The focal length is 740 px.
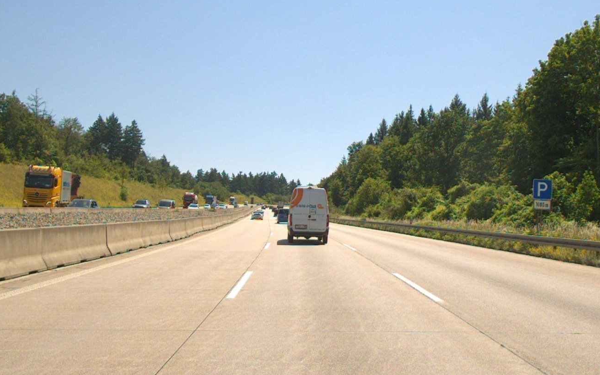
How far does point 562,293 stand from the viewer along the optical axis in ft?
47.4

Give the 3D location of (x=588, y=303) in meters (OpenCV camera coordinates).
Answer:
(5.07, 1.95, 12.84)

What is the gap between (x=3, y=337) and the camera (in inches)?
357

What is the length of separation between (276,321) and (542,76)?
7160 centimetres

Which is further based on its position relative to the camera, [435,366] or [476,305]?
[476,305]

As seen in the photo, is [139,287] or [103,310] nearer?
[103,310]

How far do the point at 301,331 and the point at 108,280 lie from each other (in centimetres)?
809

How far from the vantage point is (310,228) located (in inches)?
1358

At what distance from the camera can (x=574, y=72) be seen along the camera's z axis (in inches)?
3023

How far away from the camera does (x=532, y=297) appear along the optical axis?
13669mm

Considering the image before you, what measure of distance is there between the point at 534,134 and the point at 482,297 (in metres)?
62.9

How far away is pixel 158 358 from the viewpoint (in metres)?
7.89

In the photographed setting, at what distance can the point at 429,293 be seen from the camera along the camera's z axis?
14.4m

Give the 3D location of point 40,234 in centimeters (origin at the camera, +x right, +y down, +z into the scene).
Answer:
(-644, 111, 1873)

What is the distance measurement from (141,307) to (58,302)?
152 cm

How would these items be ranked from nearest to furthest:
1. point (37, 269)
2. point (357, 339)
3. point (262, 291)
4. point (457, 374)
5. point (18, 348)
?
point (457, 374), point (18, 348), point (357, 339), point (262, 291), point (37, 269)

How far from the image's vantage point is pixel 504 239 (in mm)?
34665

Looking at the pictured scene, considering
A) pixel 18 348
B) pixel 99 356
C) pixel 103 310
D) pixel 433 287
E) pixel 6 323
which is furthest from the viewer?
pixel 433 287

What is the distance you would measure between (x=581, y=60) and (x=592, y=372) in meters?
61.1

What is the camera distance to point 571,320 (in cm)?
1079

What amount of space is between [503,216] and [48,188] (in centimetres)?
3833

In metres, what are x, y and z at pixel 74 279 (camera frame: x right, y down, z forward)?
(-4.90, 1.93, 16.37)
